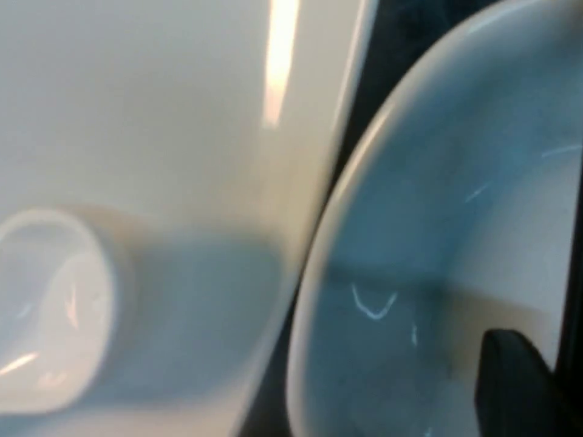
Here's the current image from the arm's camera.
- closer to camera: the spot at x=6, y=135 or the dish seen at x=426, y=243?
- the dish seen at x=426, y=243
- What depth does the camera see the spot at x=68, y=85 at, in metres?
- 0.14 metres
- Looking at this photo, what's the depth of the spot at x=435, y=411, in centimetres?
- 13 centimetres
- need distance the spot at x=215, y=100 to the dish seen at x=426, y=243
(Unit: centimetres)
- 6 centimetres
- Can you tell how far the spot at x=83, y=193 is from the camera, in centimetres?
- 14 centimetres
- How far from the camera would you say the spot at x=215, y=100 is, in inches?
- 5 inches
